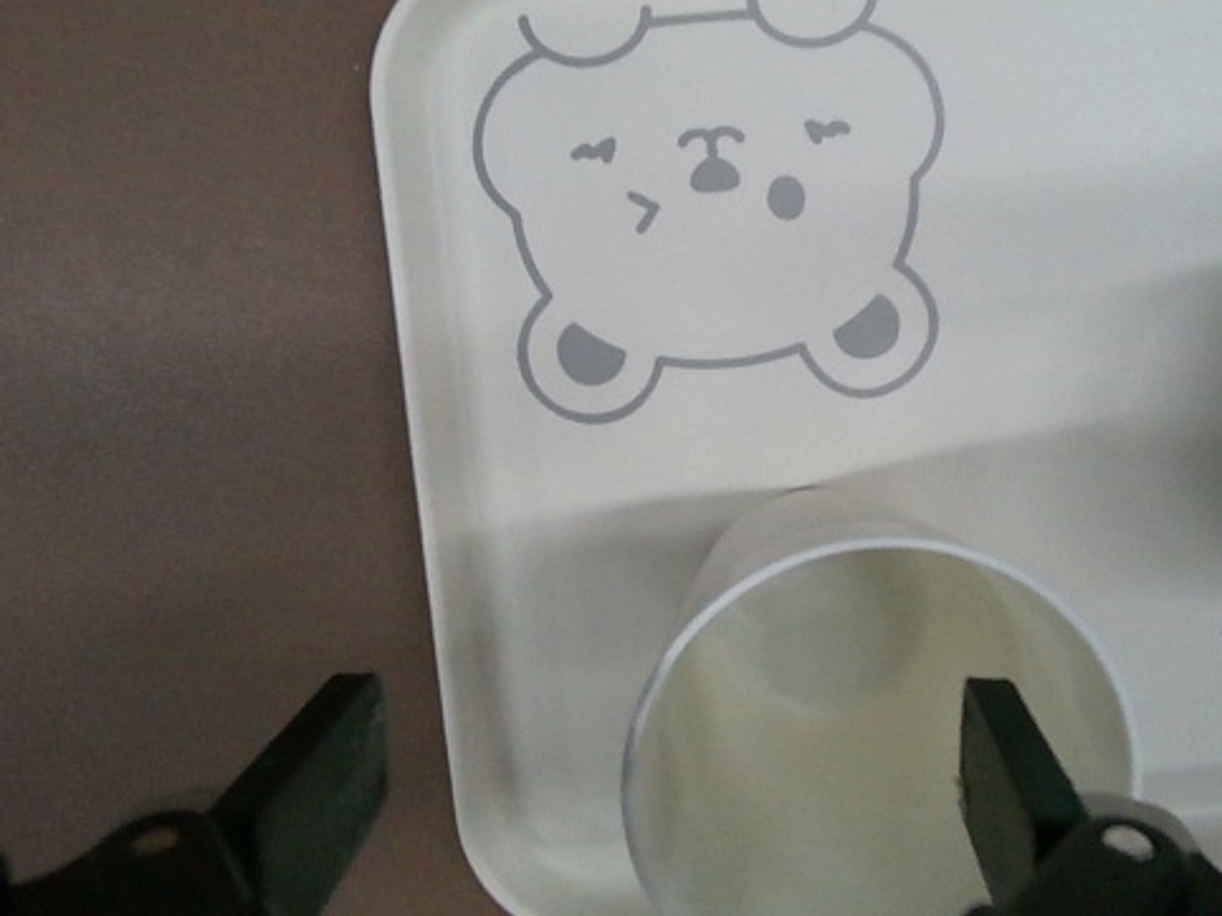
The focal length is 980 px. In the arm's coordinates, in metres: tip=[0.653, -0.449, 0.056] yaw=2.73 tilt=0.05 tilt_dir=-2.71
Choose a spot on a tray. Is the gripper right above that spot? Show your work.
Tray: pixel (987, 211)
Spot straight below the gripper: (672, 731)
Gap right in the picture ≈ 0.071 m
Gap up in the picture ≈ 0.092 m
Picture right, in the arm's axes = (cos(yaw), sin(yaw)) = (cos(2.73), sin(2.73)) = (-0.916, 0.400)
Picture up, in the arm's axes = (-sin(yaw), cos(yaw)) = (-0.400, -0.916)
Move = gap right × picture right + gap up × picture up = 0.071 × (-0.916, 0.400) + 0.092 × (-0.400, -0.916) = (-0.102, -0.056) m
Goal = tip + move = (0.653, -0.449) + (-0.102, -0.056) = (0.551, -0.505) m
Distance to move = √((-0.102)² + (-0.056)²) = 0.116 m
Lined up (within 0.02 m)? 0.116 ≥ 0.02, so no
